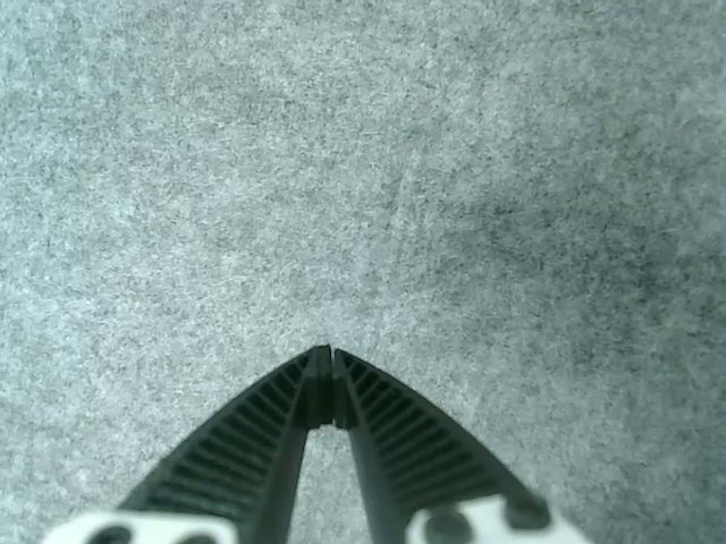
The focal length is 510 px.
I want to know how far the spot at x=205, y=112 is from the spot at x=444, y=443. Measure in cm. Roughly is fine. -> 17
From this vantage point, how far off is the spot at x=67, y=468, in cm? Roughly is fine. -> 23
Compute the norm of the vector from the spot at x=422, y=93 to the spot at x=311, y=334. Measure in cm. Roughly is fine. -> 11
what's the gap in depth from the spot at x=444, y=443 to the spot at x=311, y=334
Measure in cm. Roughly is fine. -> 12
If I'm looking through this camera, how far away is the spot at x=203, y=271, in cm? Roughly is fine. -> 21
